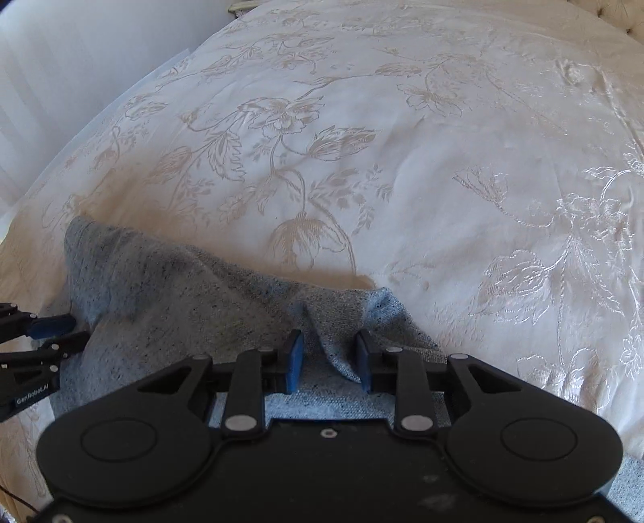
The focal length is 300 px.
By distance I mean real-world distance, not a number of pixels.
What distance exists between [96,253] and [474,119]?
0.951 ft

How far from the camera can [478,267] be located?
5.47 inches

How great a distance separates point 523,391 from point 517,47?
1.738 feet

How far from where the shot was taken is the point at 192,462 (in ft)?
0.137

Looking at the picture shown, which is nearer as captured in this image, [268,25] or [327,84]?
[327,84]

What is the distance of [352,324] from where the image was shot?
0.120m

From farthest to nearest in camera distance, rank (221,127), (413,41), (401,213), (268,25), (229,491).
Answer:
(268,25) > (413,41) > (221,127) > (401,213) > (229,491)

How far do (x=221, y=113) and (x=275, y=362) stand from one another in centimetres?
24.6

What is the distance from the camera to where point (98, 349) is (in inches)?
5.07

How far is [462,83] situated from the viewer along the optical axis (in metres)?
0.235

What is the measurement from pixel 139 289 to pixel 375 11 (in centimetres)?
60.7

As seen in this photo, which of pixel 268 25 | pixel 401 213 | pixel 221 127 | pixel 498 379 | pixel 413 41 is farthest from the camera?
pixel 268 25

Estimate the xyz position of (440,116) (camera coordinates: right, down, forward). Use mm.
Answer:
(86, -118, 205)

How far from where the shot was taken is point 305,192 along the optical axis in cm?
17.8

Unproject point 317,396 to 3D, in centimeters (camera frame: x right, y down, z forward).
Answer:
(-0.6, 5.3, 11.4)

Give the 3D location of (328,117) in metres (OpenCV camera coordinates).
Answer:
(-0.002, -0.117, 0.216)

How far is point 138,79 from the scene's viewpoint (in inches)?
34.16

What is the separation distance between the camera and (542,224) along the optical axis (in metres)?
0.147

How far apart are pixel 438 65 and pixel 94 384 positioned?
1.325 feet

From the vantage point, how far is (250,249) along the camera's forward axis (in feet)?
0.530

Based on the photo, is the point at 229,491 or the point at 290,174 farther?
the point at 290,174

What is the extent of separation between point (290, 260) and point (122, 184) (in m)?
0.192

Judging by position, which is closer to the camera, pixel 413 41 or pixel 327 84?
pixel 327 84
